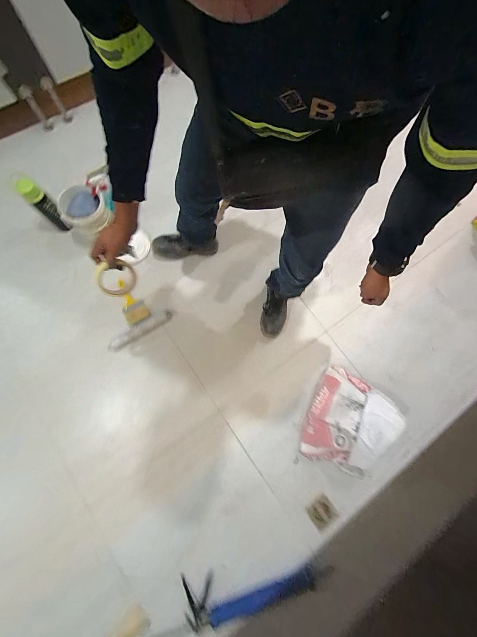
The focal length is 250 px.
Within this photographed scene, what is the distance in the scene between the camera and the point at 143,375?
3.623ft

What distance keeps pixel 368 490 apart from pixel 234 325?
0.882 m

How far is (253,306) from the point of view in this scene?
4.018 feet

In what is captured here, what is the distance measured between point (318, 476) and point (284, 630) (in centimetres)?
48.0

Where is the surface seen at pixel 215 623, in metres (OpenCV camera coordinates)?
(-0.080, 1.066, 0.882)

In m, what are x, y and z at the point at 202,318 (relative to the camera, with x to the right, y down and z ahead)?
(-0.170, -0.002, 1.202)

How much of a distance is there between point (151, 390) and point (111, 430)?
212 mm

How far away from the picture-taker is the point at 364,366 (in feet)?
3.821

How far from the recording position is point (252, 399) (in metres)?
1.103

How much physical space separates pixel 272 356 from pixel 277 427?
0.300 meters

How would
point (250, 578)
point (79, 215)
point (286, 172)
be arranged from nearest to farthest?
point (286, 172), point (250, 578), point (79, 215)

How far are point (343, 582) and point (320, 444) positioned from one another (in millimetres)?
494

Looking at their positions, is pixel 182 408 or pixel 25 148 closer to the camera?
pixel 182 408

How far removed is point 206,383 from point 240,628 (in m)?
0.837

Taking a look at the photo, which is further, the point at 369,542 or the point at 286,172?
the point at 369,542

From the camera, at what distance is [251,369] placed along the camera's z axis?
112.7cm

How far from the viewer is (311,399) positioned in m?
1.121

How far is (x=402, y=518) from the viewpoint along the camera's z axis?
1.003m

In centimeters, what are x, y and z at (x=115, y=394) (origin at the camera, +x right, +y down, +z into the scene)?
(-52.0, 31.9, 106.3)

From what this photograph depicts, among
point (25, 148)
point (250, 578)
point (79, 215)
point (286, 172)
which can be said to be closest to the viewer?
point (286, 172)

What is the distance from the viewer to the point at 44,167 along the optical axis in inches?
53.05

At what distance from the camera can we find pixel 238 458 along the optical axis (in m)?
1.040

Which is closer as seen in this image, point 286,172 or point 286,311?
point 286,172
